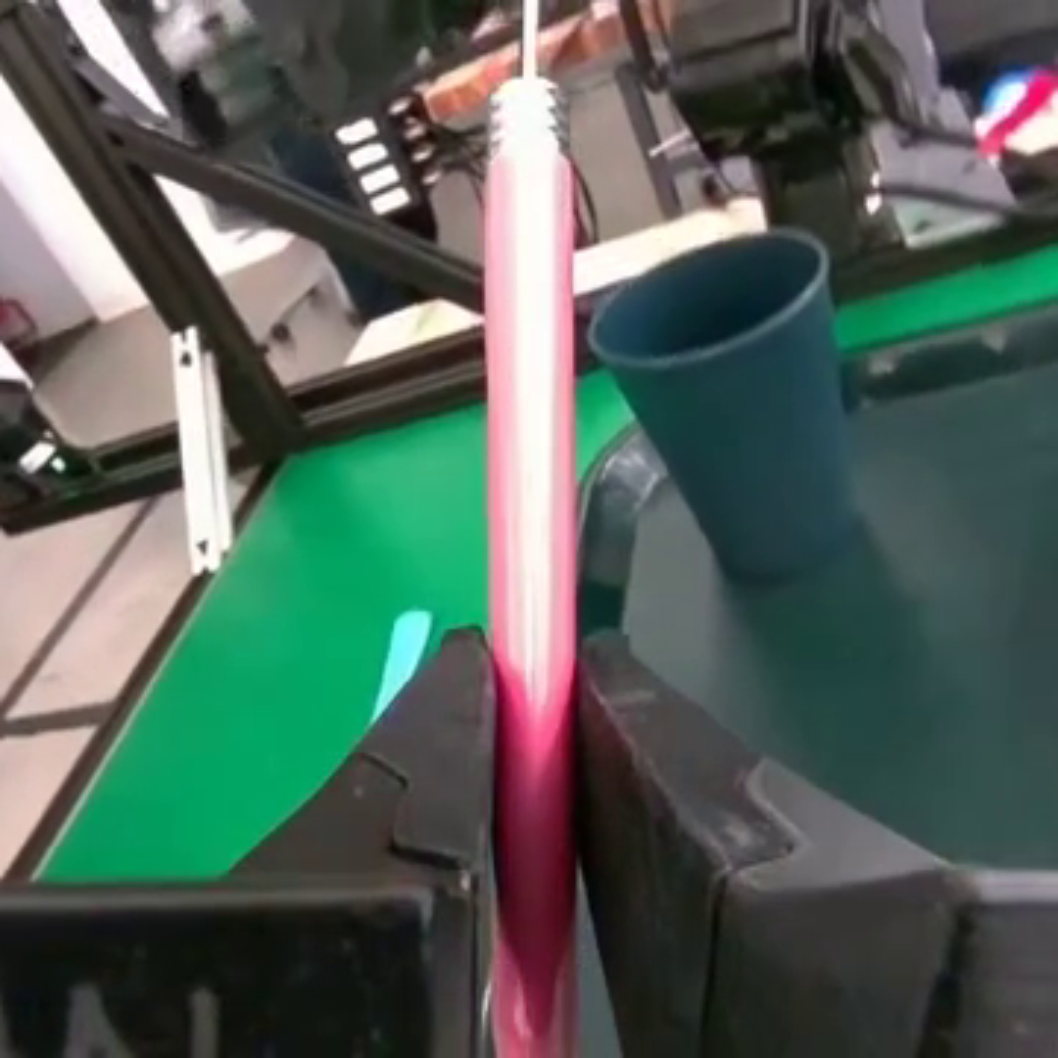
the cup grip opening (cm):
7
the cup max extent (cm):
12
the cup observed depth (cm):
31
